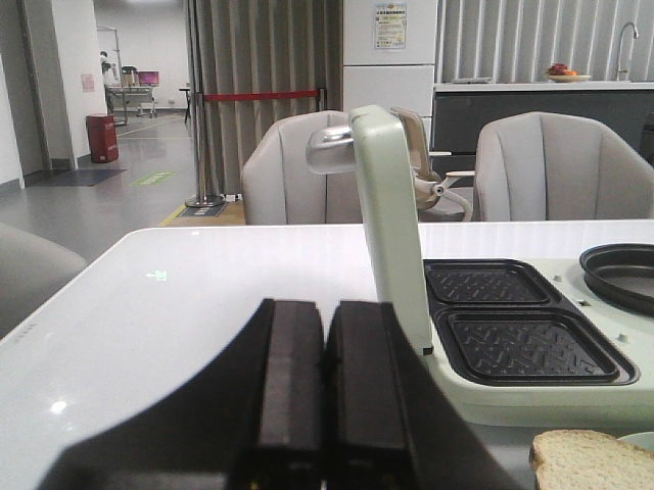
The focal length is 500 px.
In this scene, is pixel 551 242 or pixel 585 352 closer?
pixel 585 352

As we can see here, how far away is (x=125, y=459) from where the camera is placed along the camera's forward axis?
6.3cm

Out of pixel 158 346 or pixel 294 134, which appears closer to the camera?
pixel 158 346

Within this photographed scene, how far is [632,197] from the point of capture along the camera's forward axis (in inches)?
50.86

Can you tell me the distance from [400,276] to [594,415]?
7.13 inches

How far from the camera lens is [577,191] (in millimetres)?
1375

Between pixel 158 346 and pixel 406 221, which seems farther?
pixel 158 346

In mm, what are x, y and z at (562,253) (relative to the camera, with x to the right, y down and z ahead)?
(369, 50, 793)

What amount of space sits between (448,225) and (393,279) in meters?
0.639

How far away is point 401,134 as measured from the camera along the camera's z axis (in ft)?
1.055

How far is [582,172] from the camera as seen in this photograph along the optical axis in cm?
137.3

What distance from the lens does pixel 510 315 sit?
18.41 inches

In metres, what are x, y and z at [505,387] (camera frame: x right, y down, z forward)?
(0.126, 0.118, 0.359)

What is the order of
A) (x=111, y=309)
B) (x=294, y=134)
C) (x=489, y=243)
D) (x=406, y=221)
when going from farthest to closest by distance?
1. (x=294, y=134)
2. (x=489, y=243)
3. (x=111, y=309)
4. (x=406, y=221)

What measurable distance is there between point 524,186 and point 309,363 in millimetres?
1413

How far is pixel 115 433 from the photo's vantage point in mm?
68

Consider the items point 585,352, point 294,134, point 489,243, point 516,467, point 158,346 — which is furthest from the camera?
point 294,134

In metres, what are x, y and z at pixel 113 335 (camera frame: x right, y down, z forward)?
(-0.236, 0.125, 0.556)

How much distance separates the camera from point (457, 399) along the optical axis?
14.42 inches

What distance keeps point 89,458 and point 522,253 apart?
80.1 cm

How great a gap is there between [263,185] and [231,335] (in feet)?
2.982

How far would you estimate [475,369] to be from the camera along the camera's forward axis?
0.382m
